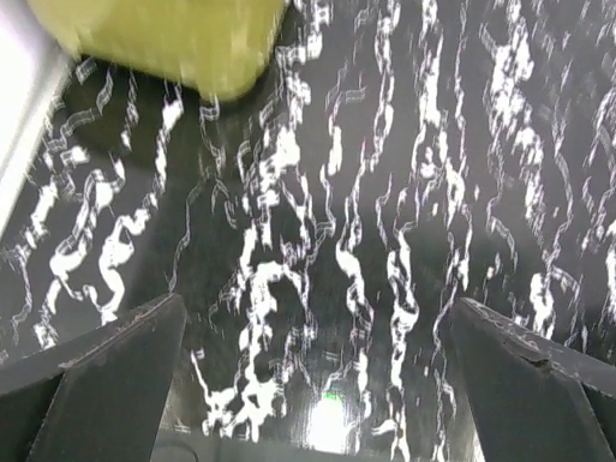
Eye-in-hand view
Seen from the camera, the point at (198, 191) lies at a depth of 46.9 cm.
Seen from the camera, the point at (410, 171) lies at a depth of 52.4 cm.
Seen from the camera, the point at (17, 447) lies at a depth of 7.1 cm.
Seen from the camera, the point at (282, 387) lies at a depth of 41.3 cm.
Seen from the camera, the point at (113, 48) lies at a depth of 46.5 cm.
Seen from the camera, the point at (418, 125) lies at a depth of 55.0 cm.
